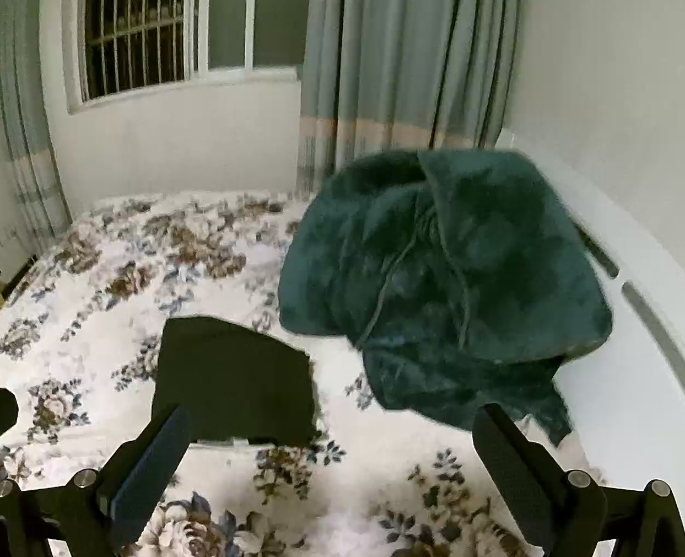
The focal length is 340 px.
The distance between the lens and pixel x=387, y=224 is 904 millimeters.
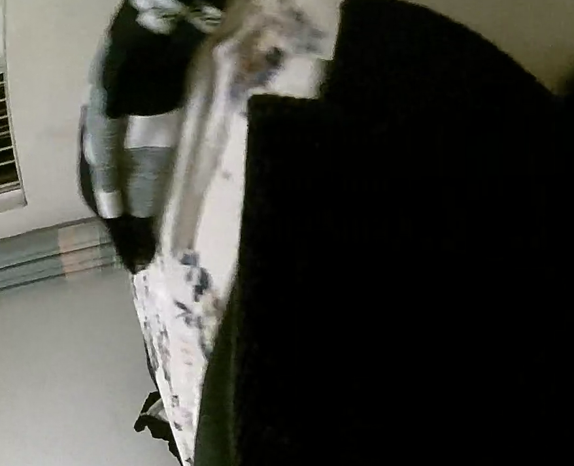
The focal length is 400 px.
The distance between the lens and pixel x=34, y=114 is 1371 millimeters.
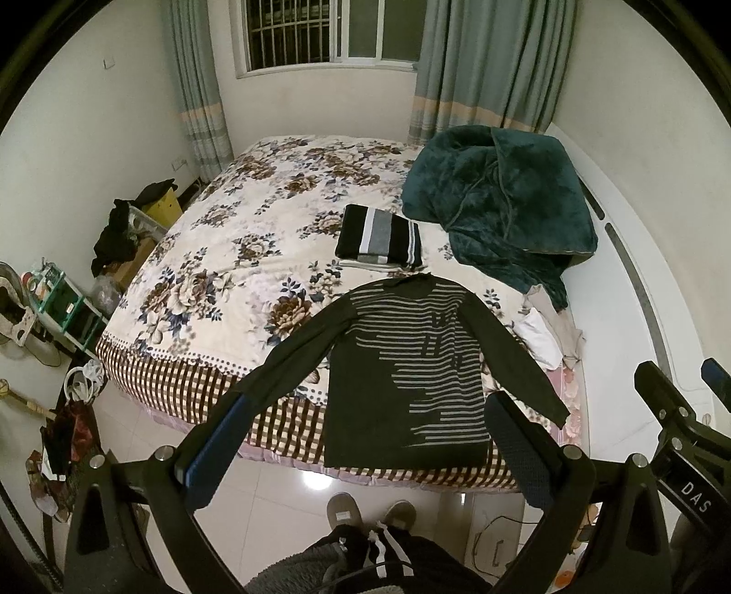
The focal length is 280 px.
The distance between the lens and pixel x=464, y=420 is 658 millimeters.
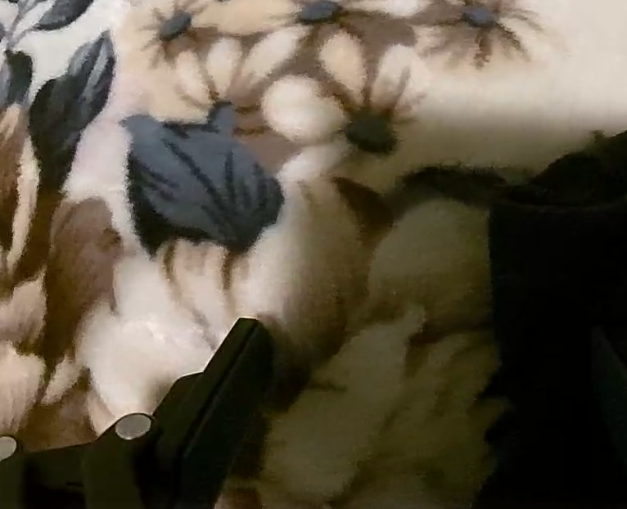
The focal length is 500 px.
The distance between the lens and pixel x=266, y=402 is 143 millimeters.
